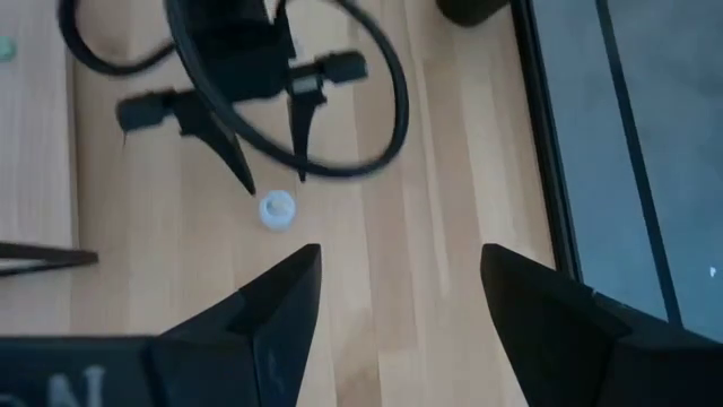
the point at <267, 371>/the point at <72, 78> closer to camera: point at <267, 371>
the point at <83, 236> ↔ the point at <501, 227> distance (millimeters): 450
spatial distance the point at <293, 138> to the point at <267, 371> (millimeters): 252
